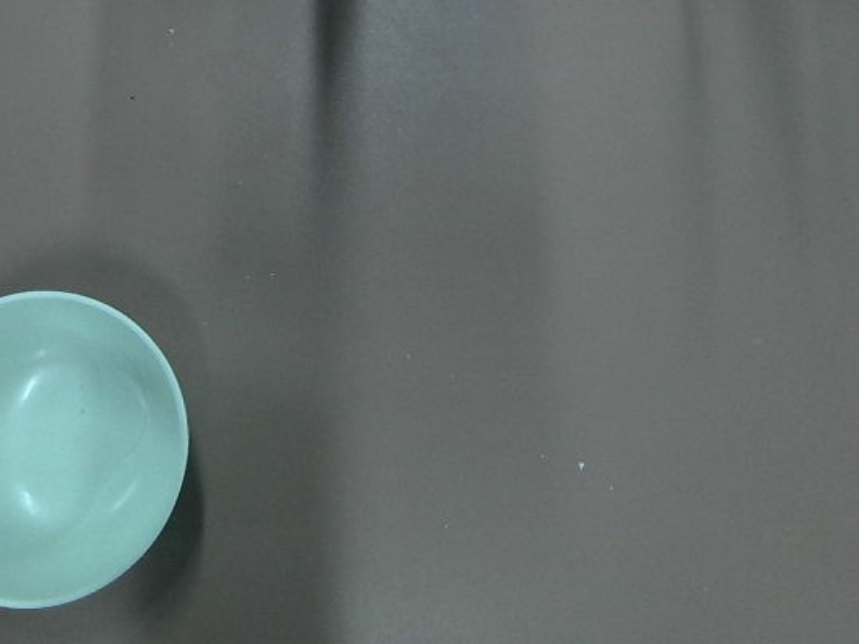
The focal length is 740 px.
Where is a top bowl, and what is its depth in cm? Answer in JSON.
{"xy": [34, 446], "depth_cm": 37.4}
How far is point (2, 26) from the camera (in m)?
0.420
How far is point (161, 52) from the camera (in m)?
0.415
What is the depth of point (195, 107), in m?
0.409
